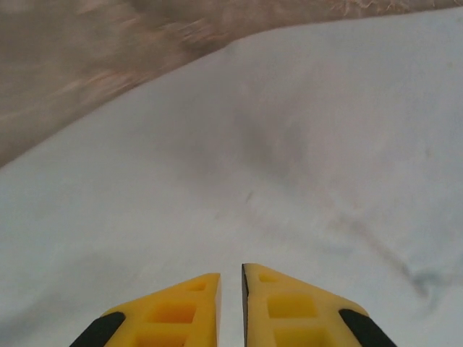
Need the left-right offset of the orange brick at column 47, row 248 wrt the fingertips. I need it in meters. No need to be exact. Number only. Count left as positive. not found
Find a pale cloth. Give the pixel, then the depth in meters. column 289, row 144, 0.14 meters
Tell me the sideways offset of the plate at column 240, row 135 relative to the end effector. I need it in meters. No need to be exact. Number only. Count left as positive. not in this picture
